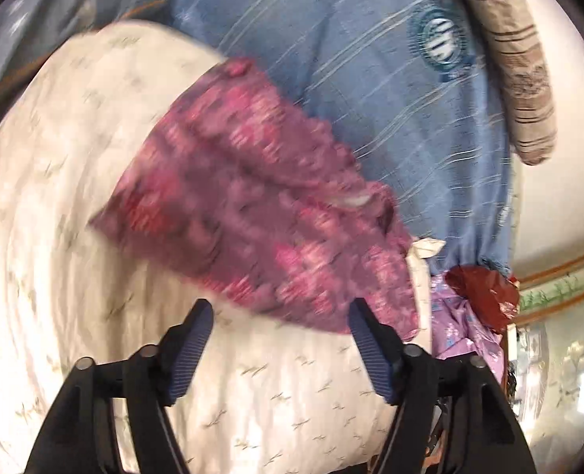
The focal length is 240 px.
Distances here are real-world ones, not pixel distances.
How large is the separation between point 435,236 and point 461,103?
1.125 feet

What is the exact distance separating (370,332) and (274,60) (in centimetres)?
32.0

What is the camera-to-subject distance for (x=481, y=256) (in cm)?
65.3

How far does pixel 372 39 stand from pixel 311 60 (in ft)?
0.317

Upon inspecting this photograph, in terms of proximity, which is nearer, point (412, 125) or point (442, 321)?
point (412, 125)

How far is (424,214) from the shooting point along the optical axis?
1.605 feet

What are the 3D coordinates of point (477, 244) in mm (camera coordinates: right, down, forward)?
(580, 23, 590)

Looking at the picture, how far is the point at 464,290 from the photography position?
681mm

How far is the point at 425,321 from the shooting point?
54.7 centimetres

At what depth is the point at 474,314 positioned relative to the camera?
0.647 meters

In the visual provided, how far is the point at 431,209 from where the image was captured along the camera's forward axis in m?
0.480

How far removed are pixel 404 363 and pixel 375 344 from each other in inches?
0.62

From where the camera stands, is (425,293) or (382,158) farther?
(425,293)

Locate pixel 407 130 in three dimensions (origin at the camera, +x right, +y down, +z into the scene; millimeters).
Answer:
(199, -183, 351)

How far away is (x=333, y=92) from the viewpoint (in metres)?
0.298

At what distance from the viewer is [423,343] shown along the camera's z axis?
0.523 meters

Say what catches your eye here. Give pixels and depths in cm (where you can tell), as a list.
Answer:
- pink flowered garment (261, 225)
- striped bolster (518, 71)
- cream pillow (76, 225)
- blue checked bedding (392, 111): 32.5 cm

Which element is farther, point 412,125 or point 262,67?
point 412,125
